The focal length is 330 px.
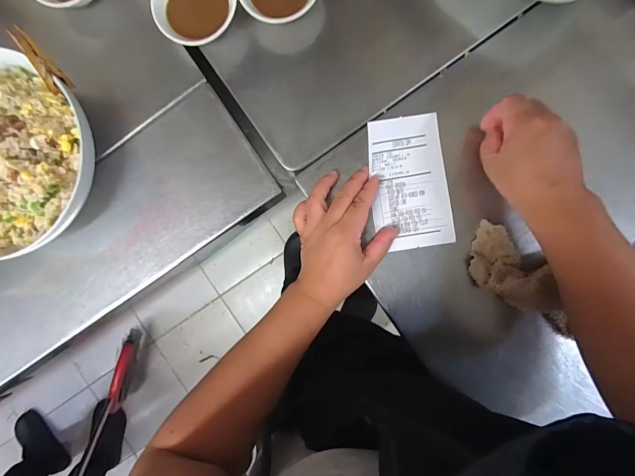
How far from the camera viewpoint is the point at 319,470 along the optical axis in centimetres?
19.0

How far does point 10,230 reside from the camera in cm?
31.4

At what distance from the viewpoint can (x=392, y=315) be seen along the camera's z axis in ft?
1.111

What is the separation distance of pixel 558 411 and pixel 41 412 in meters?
1.673

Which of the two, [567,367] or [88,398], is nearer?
[567,367]

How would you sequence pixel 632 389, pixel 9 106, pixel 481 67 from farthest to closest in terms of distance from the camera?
pixel 481 67, pixel 9 106, pixel 632 389

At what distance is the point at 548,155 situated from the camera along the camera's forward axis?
10.45 inches

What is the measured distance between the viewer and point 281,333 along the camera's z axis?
29.3 cm

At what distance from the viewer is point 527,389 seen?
32.8cm

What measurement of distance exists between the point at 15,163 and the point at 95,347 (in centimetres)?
112.4

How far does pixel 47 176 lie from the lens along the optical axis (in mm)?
309

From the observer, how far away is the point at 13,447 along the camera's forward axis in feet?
4.342

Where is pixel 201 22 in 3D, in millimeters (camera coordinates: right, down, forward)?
(-122, -225, 343)

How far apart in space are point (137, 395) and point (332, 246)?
1254 mm

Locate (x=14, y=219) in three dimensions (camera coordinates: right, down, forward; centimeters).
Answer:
(-29.4, -1.7, 31.2)

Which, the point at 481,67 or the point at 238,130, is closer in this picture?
the point at 238,130

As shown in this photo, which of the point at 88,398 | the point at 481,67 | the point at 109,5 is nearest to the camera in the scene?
the point at 109,5

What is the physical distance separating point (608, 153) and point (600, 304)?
34.5 centimetres

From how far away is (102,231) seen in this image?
353mm

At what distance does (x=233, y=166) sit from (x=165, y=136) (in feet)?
0.264

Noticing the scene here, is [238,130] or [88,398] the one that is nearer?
[238,130]

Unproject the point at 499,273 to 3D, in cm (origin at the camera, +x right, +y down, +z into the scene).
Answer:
(17.4, 3.4, 31.6)

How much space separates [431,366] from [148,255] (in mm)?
318
